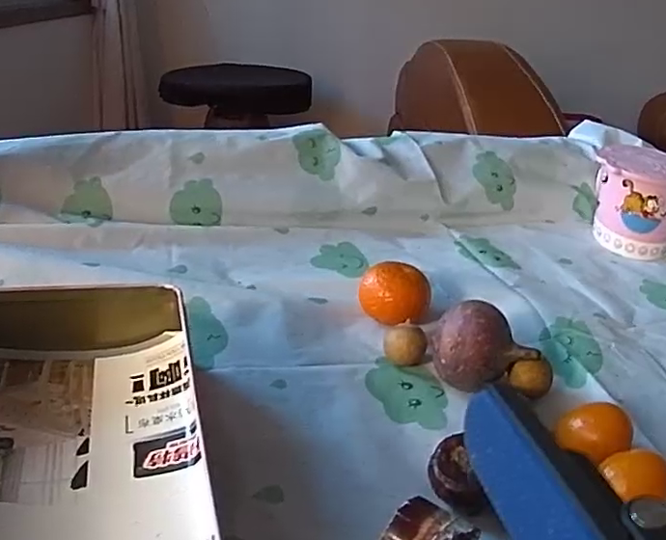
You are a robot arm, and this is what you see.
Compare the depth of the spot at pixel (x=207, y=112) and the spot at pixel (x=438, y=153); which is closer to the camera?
Going with the spot at pixel (x=438, y=153).

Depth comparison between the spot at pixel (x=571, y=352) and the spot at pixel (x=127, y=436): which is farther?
The spot at pixel (x=571, y=352) is farther.

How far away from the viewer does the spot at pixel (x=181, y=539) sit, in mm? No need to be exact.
It's roughly 210 millimetres from the lens.

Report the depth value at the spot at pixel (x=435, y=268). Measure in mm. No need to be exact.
Depth: 445 millimetres.

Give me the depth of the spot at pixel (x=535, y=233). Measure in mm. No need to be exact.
Maybe 529 millimetres.

